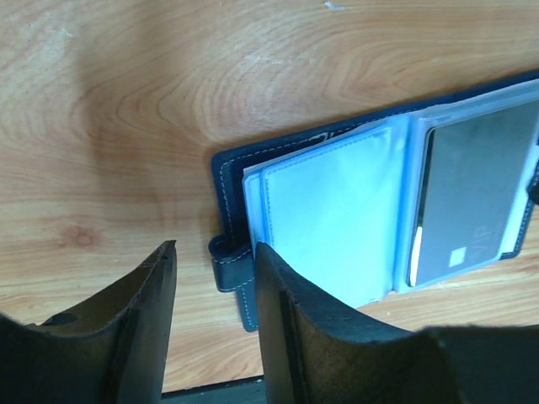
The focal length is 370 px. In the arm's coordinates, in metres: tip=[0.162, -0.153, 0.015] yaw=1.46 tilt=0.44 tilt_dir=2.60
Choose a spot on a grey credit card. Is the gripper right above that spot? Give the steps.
Grey credit card: at (477, 146)
Where the gripper would land: (210, 233)
Gap right in the picture ≈ 0.111 m
Gap up in the picture ≈ 0.039 m
Picture right, in the arm's axes = (cos(yaw), sin(yaw)) = (cos(1.46), sin(1.46)) = (0.111, 0.994)
Picture up, in the arm's axes = (-sin(yaw), cos(yaw)) = (-0.994, 0.111)
Move = gap right · picture right + gap up · picture up = 0.111 · (0.111, 0.994) + 0.039 · (-0.994, 0.111) = (-0.026, 0.115) m
New position = tip + move = (0.162, -0.153) + (-0.026, 0.115) = (0.136, -0.038) m
Length of the move = √((-0.026)² + 0.115²) = 0.118 m
Lined up (within 0.02 m)? 0.118 ≥ 0.02, so no
